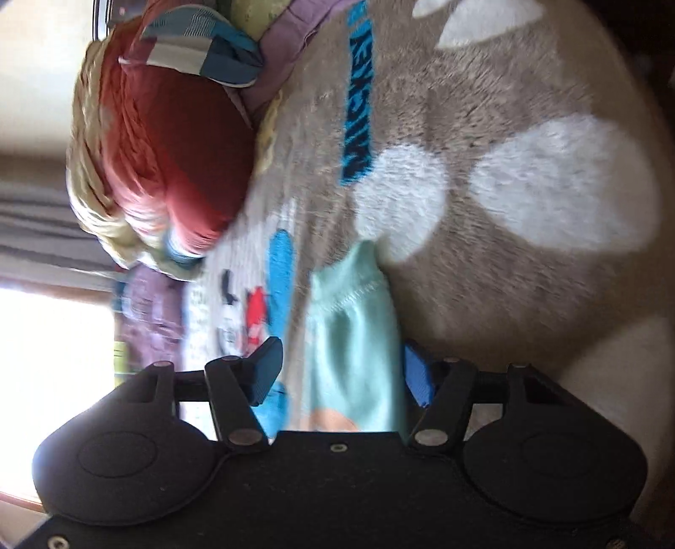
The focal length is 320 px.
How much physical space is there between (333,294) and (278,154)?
23.8 centimetres

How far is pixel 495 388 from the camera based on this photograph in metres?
0.081

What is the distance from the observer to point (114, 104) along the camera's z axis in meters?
0.392

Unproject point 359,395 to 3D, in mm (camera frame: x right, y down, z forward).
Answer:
(10, 62, 147)

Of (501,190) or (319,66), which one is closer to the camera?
(501,190)

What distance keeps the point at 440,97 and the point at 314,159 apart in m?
0.138

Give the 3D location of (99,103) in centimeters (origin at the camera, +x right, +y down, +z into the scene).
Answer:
(-44.5, -31.2, 39.2)

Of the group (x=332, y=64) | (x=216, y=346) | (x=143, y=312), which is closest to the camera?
(x=332, y=64)

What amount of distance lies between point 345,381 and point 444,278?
0.074 m

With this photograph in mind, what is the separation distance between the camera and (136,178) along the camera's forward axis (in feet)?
1.307

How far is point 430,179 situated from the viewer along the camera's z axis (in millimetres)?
136

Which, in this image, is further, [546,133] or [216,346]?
[216,346]

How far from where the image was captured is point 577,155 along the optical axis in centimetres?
7.9

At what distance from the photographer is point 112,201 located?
450 mm

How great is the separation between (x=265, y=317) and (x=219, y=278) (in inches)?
11.01

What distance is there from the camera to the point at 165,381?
0.243 ft

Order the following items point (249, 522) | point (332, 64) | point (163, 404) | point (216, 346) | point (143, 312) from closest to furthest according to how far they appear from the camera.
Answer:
point (249, 522) < point (163, 404) < point (332, 64) < point (216, 346) < point (143, 312)

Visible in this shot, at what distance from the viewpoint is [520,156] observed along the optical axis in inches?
3.83

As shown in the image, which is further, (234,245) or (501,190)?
(234,245)

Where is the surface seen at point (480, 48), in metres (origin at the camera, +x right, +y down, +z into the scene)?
(0.068, -0.107, 0.112)

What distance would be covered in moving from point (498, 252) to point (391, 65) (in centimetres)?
14.5

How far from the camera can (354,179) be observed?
0.623 ft

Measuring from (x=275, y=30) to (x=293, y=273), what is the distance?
13.10 inches
